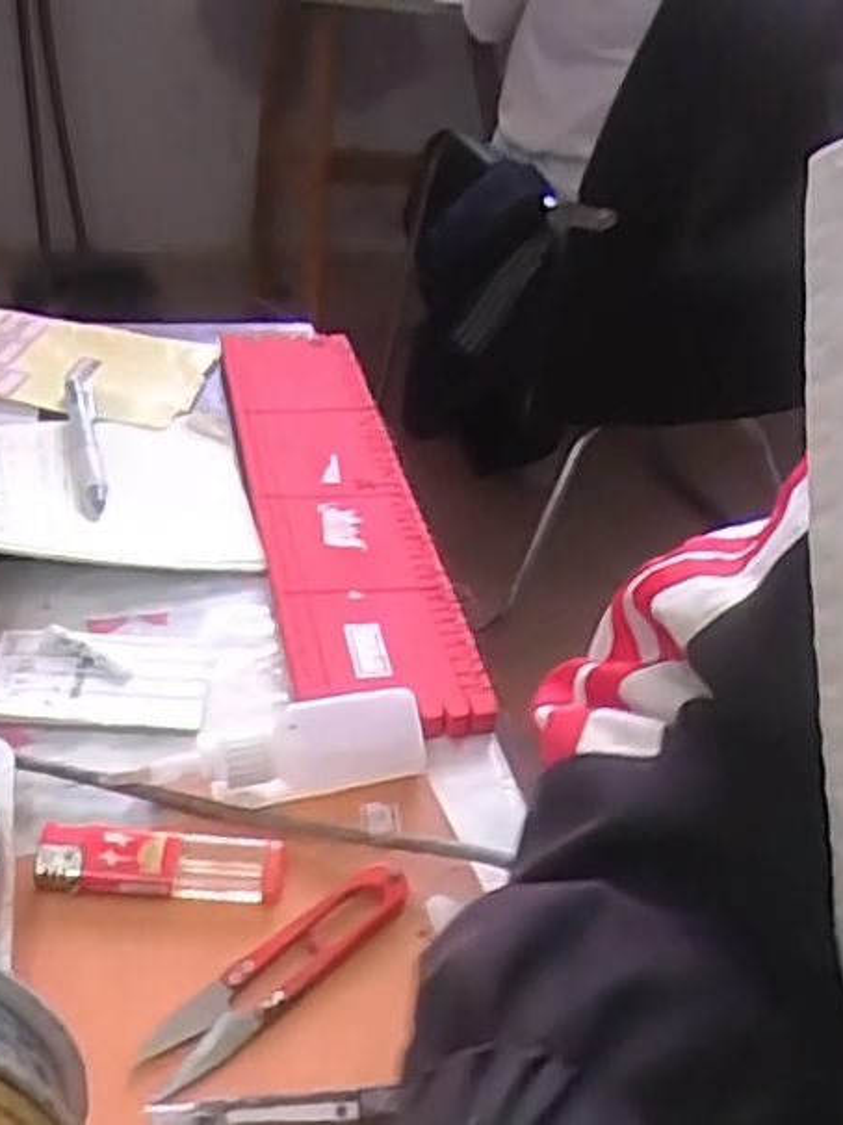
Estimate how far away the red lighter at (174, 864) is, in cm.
38.1
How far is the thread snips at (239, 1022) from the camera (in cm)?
35.8
